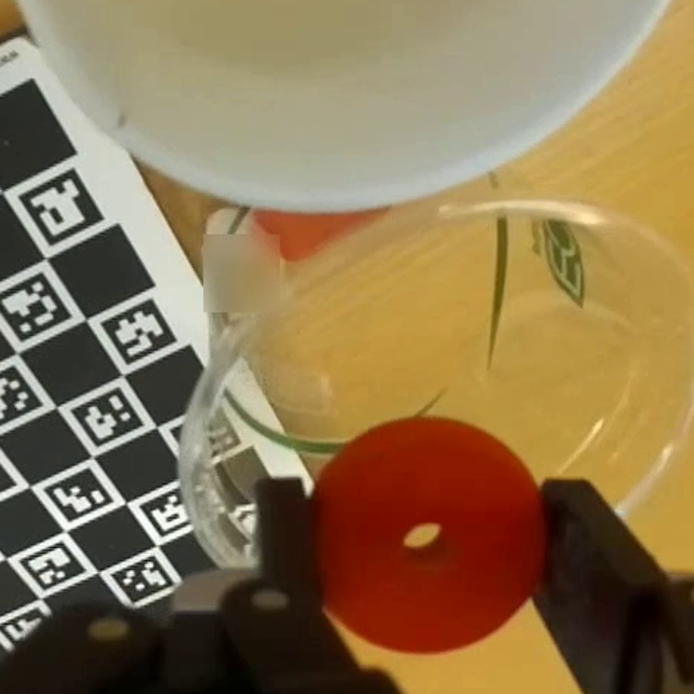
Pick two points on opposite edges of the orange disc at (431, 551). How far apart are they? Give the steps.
Physical span ≈ 3.7 cm
Opposite edges: (425, 417), (436, 654)
Span in the image = √((436 − 425)² + (654 − 417)²) = 237 px
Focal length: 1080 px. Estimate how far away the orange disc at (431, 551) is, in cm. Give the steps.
Depth = focal length × physical span / span in the image = 1080 × 3.7 / 237 = 16.9 cm
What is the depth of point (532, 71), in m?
0.155
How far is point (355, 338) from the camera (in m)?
0.298
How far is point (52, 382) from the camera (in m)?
0.283
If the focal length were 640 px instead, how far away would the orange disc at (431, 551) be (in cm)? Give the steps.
Depth = focal length × physical span / span in the image = 640 × 3.7 / 237 = 10.0 cm
